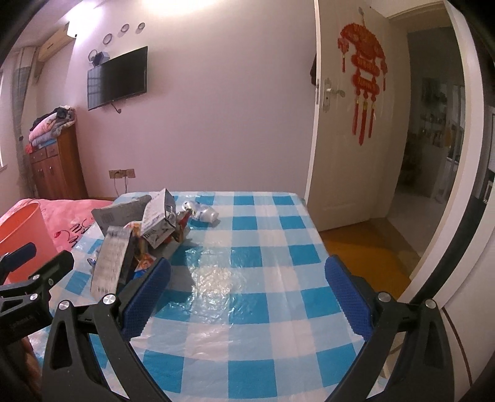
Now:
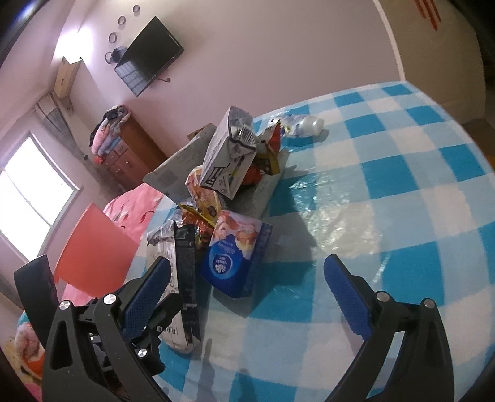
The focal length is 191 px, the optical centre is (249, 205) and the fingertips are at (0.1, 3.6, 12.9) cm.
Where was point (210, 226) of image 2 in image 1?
[135, 260]
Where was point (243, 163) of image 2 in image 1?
[166, 232]
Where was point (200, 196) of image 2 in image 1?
[137, 241]
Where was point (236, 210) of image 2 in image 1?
[152, 256]
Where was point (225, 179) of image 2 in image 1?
[154, 237]
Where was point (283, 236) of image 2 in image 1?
[177, 276]
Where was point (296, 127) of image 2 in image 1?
[199, 214]
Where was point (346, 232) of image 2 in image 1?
[212, 281]
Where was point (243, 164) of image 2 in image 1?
[166, 233]
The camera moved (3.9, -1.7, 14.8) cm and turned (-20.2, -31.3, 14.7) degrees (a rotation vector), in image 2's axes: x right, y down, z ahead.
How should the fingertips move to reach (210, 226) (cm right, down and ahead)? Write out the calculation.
Match in image 1: (135, 260)
Lens distortion: too large to triangulate
Depth ≈ 21.3 cm
Right of the camera = (x - centre x) × depth / focal length = (210 - 249) × 21.3 / 191 = -4.3 cm
Down from the camera = (y - centre y) × depth / focal length = (226 - 205) × 21.3 / 191 = 2.3 cm
From the fingertips = (right, down, depth) - fingertips = (-4.3, 2.3, 21.3) - (0.1, 3.6, 12.9) = (-4.4, -1.3, 8.4) cm
Between the fingers? no
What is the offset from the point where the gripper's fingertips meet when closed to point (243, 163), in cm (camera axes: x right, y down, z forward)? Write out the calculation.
Match in image 1: (166, 232)
Lens distortion: too large to triangulate
Depth ≈ 16.0 cm
Right of the camera = (x - centre x) × depth / focal length = (243 - 249) × 16.0 / 191 = -0.5 cm
Down from the camera = (y - centre y) × depth / focal length = (163 - 205) × 16.0 / 191 = -3.5 cm
From the fingertips = (right, down, depth) - fingertips = (-0.5, -3.5, 16.0) - (0.1, 3.6, 12.9) = (-0.6, -7.1, 3.1) cm
Between the fingers? no
